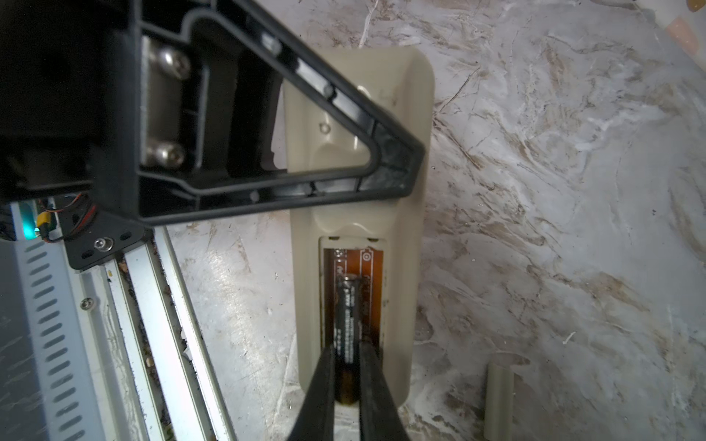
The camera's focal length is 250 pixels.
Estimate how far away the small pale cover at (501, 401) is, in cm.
23.1
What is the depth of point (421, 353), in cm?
23.2
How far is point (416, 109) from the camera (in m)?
0.075
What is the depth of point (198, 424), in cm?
21.0
